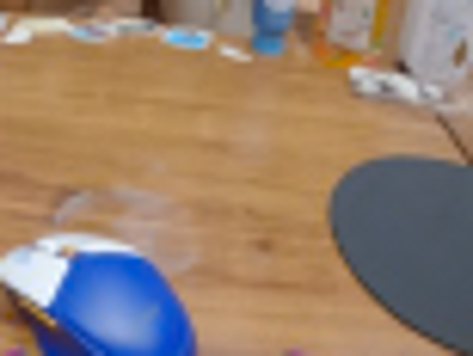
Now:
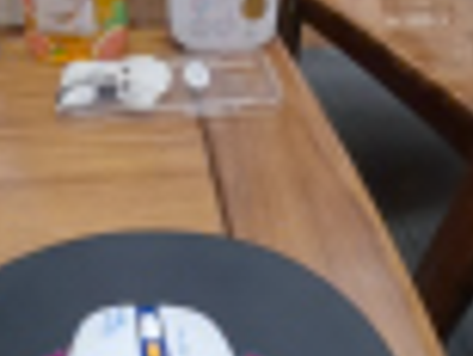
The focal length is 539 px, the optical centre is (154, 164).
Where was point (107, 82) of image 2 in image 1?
[383, 82]
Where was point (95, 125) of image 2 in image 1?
[377, 105]
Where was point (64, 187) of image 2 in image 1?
[379, 132]
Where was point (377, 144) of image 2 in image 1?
hidden
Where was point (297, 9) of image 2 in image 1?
hidden
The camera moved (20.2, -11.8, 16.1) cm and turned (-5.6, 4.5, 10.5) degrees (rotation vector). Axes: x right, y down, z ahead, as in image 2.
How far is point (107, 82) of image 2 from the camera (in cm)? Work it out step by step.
In image 1: (383, 82)
Lens distortion: too large to triangulate
Estimated depth ≈ 35.8 cm
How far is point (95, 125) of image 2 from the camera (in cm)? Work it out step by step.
In image 1: (377, 105)
Lens distortion: too large to triangulate
Estimated depth ≈ 34.1 cm
